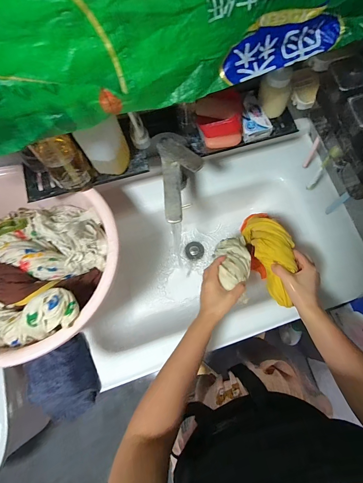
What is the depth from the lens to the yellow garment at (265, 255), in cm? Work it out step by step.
Opposite edges: (259, 213), (289, 307)
True size across the view ~ 21.3 cm
Size in pixels = sqrt((289 - 259)**2 + (307 - 213)**2) = 99 px
Focal length ~ 270 px
Distance from the camera = focal length * true size / size in pixels = 270 * 21.3 / 99 = 58.1 cm
